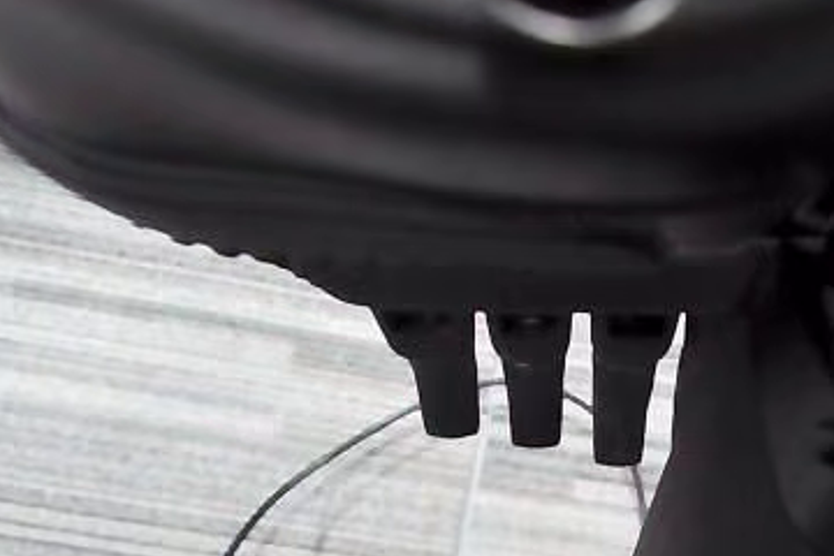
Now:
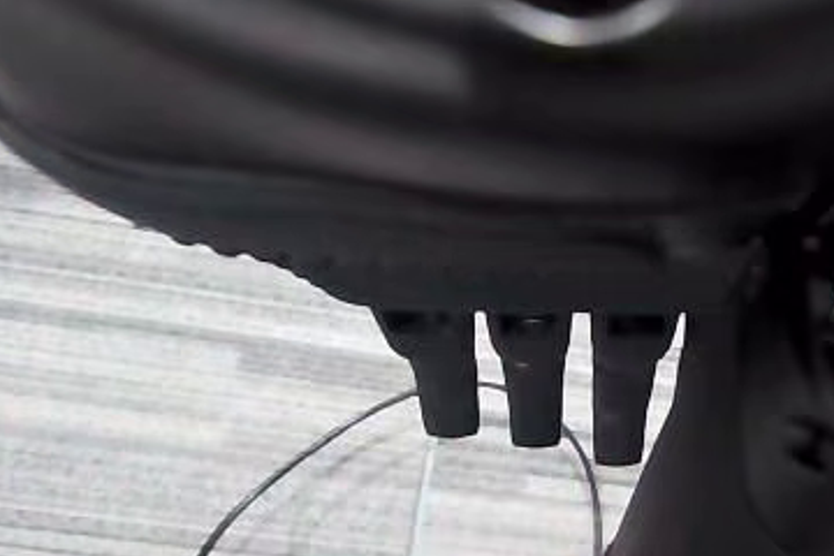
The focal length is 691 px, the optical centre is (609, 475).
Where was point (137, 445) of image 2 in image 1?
moved
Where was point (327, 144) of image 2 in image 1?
on the gripper
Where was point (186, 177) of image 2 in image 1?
on the gripper
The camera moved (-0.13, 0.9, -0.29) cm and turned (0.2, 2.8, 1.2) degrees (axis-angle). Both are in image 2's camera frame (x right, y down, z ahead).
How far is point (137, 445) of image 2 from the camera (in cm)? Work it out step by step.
Same point in image 1: it moved, so can't triangulate
Depth by eye ≈ 6.5 cm
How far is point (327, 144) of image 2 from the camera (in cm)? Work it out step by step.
Same point in image 1: it moves with the camera, so can't triangulate
Depth by eye ≈ 5.1 cm
